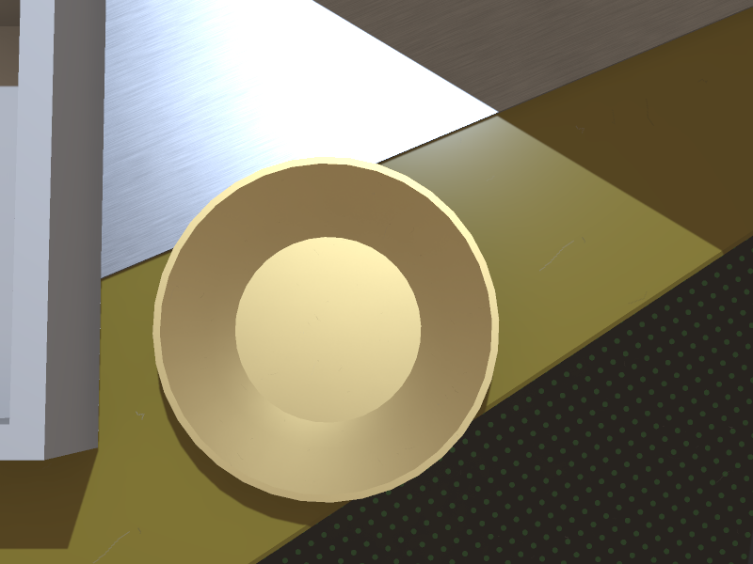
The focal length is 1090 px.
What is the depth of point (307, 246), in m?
0.477
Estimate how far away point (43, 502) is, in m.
0.472
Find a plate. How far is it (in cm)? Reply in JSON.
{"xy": [326, 329], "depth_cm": 47.4}
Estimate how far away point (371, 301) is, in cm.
47.5
